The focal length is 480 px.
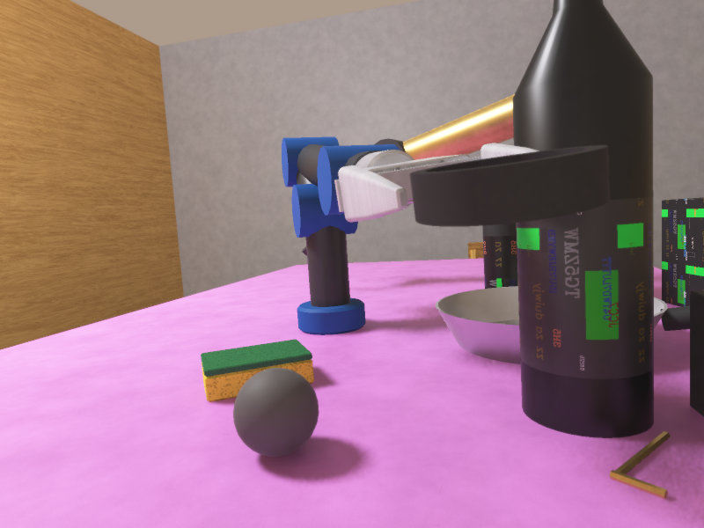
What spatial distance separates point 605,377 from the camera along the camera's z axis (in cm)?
31.2

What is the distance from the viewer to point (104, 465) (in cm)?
32.3

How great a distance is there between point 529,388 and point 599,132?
7.13 inches

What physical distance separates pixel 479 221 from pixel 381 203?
0.242 ft

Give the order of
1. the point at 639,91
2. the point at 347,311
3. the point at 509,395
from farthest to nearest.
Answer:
the point at 347,311 > the point at 509,395 > the point at 639,91

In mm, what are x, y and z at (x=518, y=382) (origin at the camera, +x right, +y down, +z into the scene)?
(148, 105, 426)

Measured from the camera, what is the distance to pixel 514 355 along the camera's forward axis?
1.543ft

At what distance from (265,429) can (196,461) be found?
6.3 centimetres

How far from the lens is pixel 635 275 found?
1.008 ft

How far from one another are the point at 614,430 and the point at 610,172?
167mm

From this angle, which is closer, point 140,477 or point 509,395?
point 140,477

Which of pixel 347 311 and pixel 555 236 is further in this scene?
pixel 347 311

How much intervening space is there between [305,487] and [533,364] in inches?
6.98

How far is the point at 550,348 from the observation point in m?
0.327

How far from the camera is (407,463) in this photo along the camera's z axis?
11.82 inches

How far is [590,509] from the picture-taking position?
24.3cm

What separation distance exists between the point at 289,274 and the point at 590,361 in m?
1.153

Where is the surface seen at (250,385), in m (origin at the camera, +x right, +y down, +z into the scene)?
(-0.066, 0.079, 0.310)

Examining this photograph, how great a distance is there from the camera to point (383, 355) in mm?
536

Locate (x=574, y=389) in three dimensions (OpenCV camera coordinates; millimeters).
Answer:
(147, 83, 319)

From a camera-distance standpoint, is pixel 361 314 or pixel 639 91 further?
pixel 361 314

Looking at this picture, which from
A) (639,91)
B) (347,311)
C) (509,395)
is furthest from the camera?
(347,311)

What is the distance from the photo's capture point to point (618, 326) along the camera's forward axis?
0.308m
